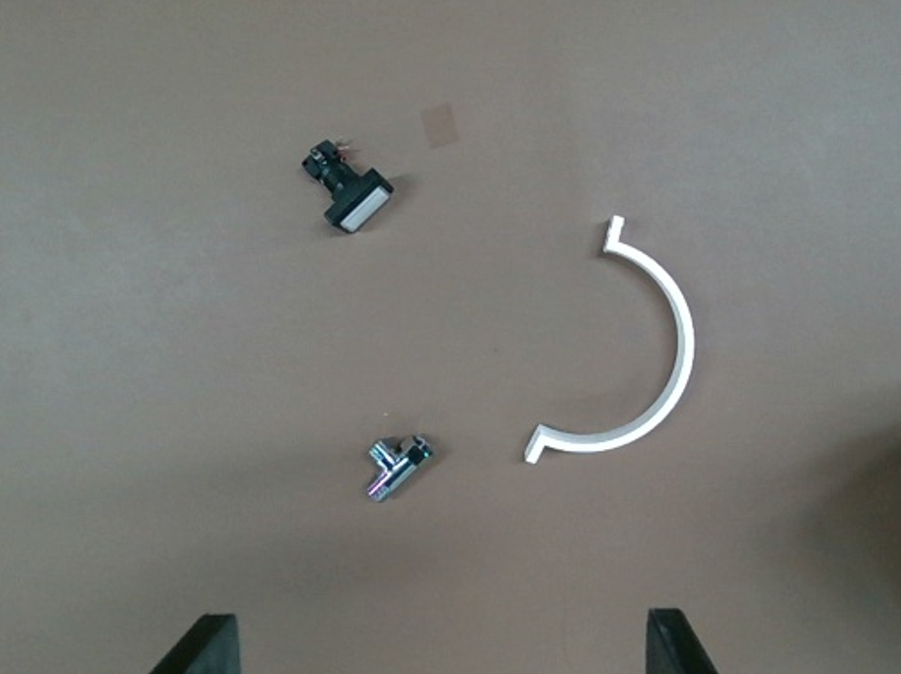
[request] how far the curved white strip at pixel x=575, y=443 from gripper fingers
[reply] 36.1 centimetres
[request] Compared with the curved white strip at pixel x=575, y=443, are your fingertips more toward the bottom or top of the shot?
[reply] bottom
